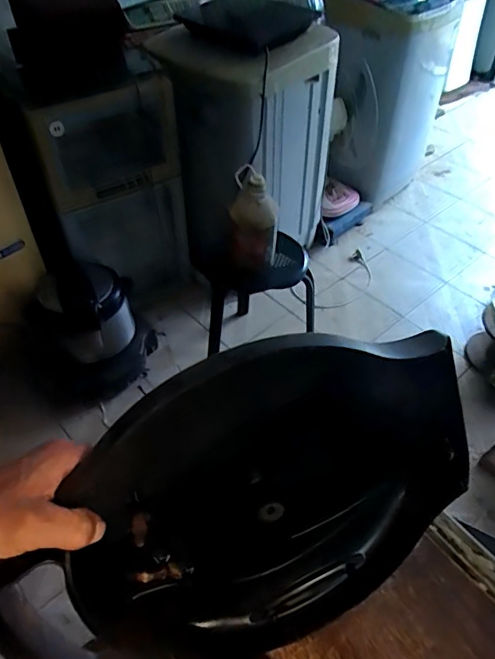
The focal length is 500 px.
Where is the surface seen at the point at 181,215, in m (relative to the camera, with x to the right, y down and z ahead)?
(-0.207, -0.358, 1.564)

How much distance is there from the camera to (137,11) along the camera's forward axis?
134.5 cm

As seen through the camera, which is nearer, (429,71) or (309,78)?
(309,78)

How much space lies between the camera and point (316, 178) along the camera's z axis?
1656mm

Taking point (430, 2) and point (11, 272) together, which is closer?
point (11, 272)

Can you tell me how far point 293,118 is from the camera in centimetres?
140.8

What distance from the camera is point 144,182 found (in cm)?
138.1

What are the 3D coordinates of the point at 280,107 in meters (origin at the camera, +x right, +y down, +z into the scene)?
(0.088, -0.599, 1.337)

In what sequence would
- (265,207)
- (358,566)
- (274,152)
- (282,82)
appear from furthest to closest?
(274,152) → (282,82) → (265,207) → (358,566)

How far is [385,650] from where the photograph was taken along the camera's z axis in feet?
1.543

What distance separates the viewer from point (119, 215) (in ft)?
5.344

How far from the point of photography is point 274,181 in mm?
1536

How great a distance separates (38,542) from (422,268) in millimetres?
1811

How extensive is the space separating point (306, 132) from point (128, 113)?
1.788 feet

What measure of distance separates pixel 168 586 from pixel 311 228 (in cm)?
151.5

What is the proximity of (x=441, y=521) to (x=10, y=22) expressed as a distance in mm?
1213

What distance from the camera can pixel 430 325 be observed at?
1.786 metres

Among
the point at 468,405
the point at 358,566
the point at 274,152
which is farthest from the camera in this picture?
the point at 468,405

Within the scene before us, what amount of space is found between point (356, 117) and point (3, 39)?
109.9 centimetres

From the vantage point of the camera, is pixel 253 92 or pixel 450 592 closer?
pixel 450 592

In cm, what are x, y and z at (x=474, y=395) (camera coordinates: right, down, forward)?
(73.3, 21.4, 160.4)

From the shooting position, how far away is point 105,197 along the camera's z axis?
4.401 feet

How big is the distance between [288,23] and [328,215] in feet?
2.410
